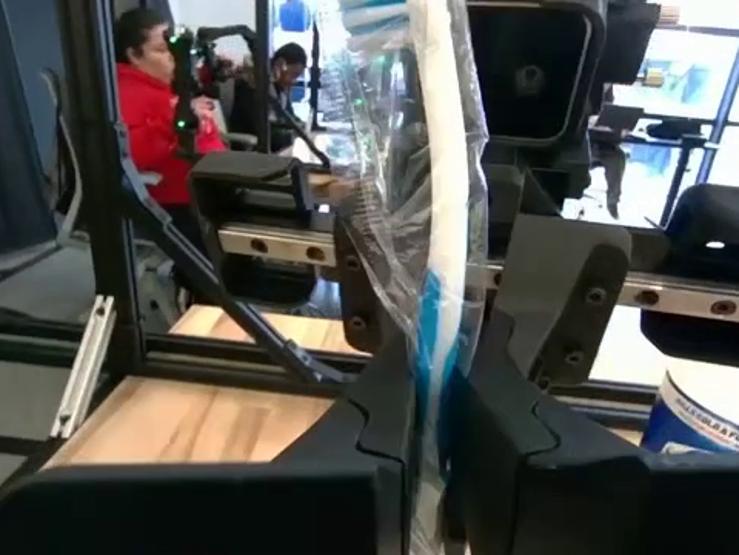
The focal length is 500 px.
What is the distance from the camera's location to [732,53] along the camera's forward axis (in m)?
3.612

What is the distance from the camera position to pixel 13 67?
2674 mm

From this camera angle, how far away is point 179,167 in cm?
169.4

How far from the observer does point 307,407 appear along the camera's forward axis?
1.902ft

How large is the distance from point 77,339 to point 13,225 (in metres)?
2.667

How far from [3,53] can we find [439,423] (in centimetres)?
337.7

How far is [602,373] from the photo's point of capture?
2.161 ft

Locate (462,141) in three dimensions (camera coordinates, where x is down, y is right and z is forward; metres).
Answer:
(-0.025, 0.017, 0.090)

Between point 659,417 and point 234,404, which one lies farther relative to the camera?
point 234,404

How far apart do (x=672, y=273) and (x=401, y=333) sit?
8.7 cm

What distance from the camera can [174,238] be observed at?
21.36 inches

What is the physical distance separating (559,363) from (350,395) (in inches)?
3.16

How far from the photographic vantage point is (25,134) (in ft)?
9.134

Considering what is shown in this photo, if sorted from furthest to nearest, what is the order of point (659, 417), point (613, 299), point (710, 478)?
point (659, 417) → point (613, 299) → point (710, 478)

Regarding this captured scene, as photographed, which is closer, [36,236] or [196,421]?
[196,421]

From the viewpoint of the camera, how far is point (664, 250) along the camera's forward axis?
13.6 cm

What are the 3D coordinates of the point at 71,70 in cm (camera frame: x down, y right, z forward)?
(-19.6, -28.1, 47.9)
